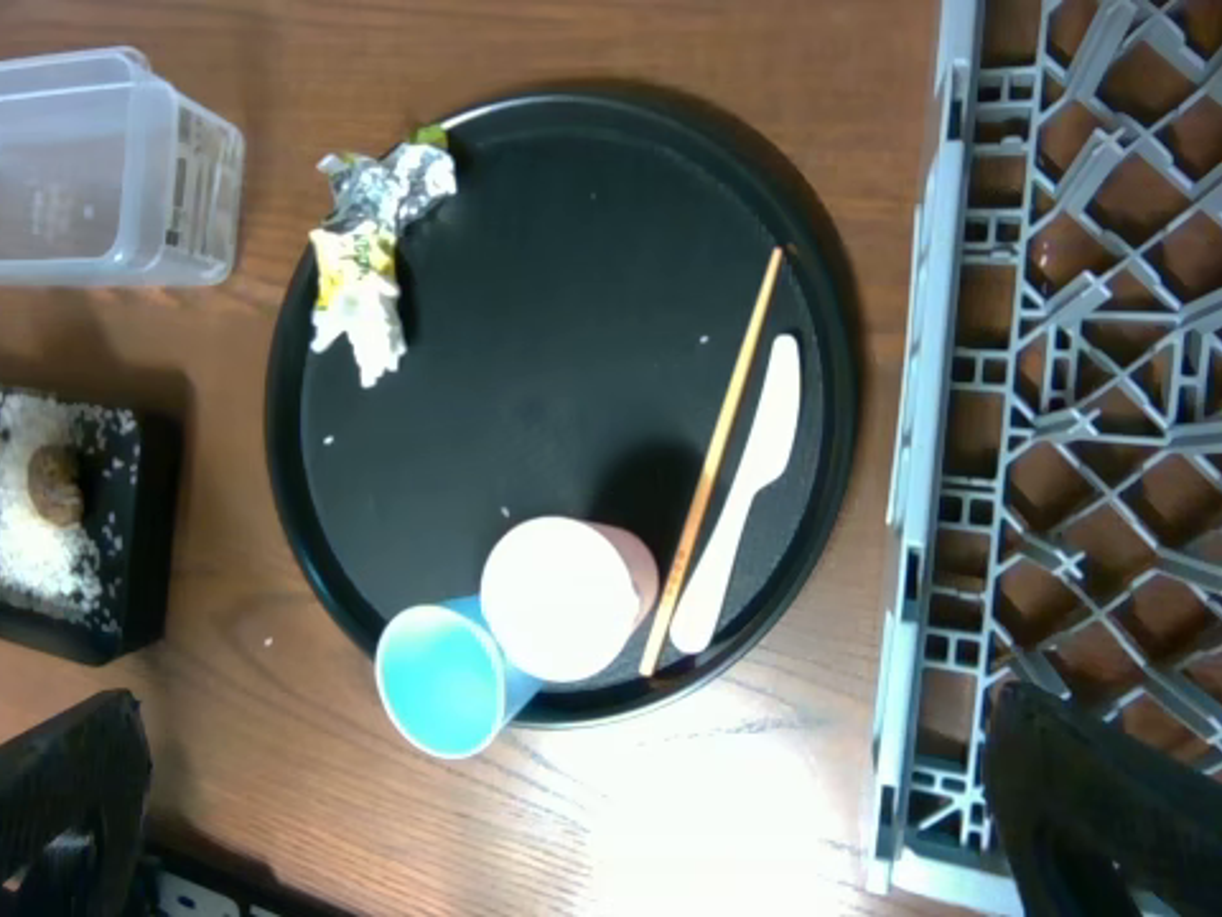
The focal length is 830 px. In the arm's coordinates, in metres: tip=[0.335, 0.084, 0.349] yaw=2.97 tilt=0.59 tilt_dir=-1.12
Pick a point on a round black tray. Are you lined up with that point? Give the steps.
Round black tray: at (581, 268)
Going straight down, the gripper lands at: (816, 551)
Offset right in the image ≈ -0.130 m
Offset up in the image ≈ 0.157 m
Image right, in the arm's axes = (cos(yaw), sin(yaw)) = (cos(2.97), sin(2.97)) = (-0.985, 0.171)
Image up, in the arm's axes = (-sin(yaw), cos(yaw)) = (-0.171, -0.985)
Move = offset right × image right + offset up × image up = -0.130 × (-0.985, 0.171) + 0.157 × (-0.171, -0.985) = (0.101, -0.177) m
New position = tip + move = (0.335, 0.084) + (0.101, -0.177) = (0.436, -0.093) m
Distance to move = √(0.101² + (-0.177)²) = 0.204 m
Lined up (within 0.02 m)? 0.204 ≥ 0.02, so no
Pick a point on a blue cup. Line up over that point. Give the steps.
Blue cup: at (456, 691)
Going straight down, the gripper lands at: (816, 551)
Offset right in the image ≈ -0.173 m
Offset up in the image ≈ -0.075 m
Image right, in the arm's axes = (cos(yaw), sin(yaw)) = (cos(2.97), sin(2.97)) = (-0.985, 0.171)
Image up, in the arm's axes = (-sin(yaw), cos(yaw)) = (-0.171, -0.985)
Move = offset right × image right + offset up × image up = -0.173 × (-0.985, 0.171) + (-0.075) × (-0.171, -0.985) = (0.183, 0.044) m
New position = tip + move = (0.335, 0.084) + (0.183, 0.044) = (0.518, 0.128) m
Distance to move = √(0.183² + 0.044²) = 0.188 m
Lined up before moving (within 0.02 m)? 0.188 ≥ 0.02, so no
